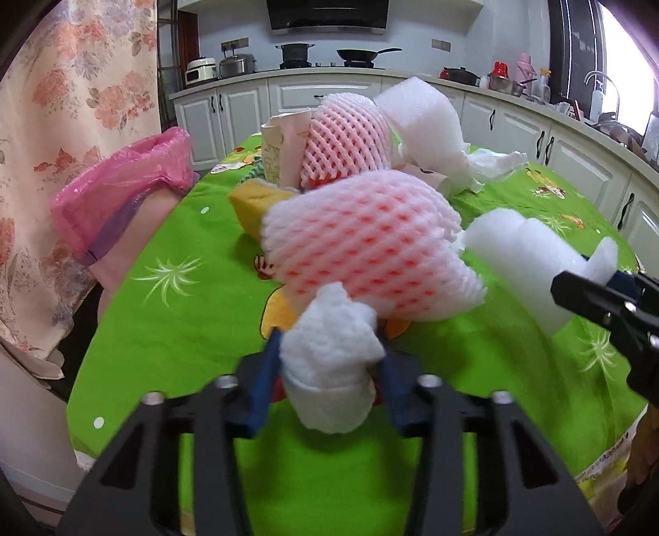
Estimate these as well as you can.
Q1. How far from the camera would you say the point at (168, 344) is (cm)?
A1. About 14.1 centimetres.

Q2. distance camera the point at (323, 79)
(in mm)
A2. About 1283 millimetres.

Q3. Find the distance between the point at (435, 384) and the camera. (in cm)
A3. About 7.2 centimetres.

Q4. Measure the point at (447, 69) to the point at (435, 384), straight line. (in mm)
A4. About 2156 millimetres.

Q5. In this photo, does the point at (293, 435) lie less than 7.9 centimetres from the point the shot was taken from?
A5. No.

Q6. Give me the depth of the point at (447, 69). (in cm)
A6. About 129.3 centimetres.

